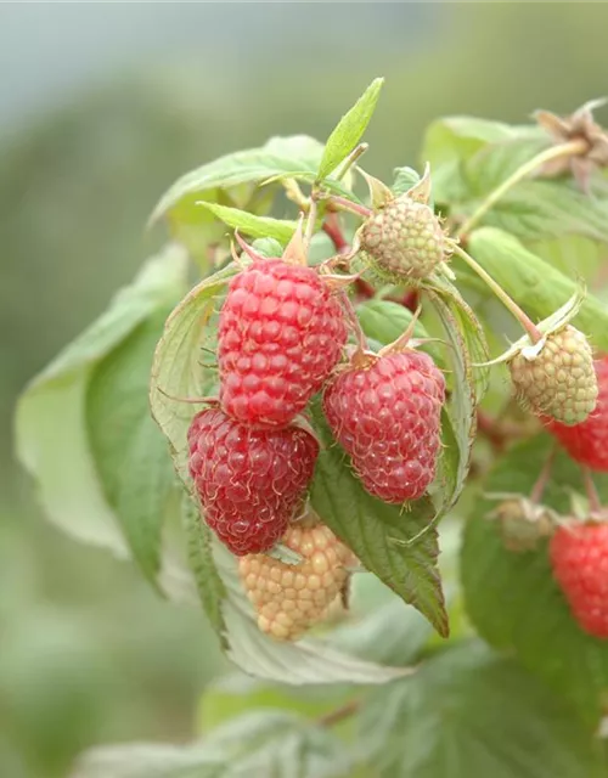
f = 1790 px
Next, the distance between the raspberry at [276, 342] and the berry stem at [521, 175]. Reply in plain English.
The distance is about 8.6 centimeters.
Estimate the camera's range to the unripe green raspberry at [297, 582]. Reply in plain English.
26.7 centimeters.
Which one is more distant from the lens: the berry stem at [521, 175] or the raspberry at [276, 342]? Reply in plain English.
the berry stem
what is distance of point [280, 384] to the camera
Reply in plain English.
It's roughly 23.3 centimeters from the lens.
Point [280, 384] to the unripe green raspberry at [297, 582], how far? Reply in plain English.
Just about 4.5 centimeters.
